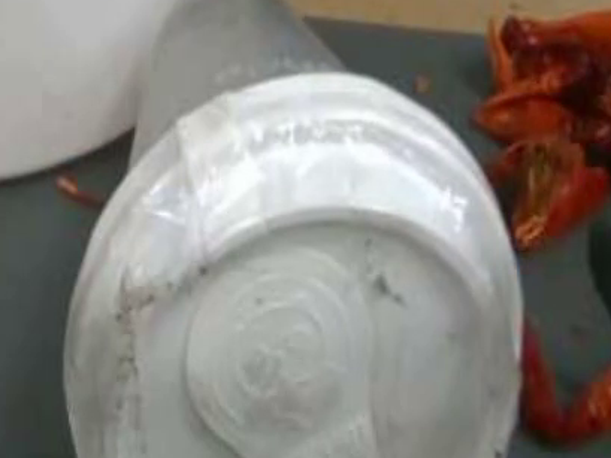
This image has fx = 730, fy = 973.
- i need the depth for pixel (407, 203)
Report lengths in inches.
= 4.5
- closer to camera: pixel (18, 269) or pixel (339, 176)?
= pixel (339, 176)
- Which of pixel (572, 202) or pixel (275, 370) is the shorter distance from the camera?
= pixel (275, 370)
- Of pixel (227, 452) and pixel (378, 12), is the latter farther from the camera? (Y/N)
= Y
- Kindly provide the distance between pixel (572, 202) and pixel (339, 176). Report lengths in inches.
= 7.1
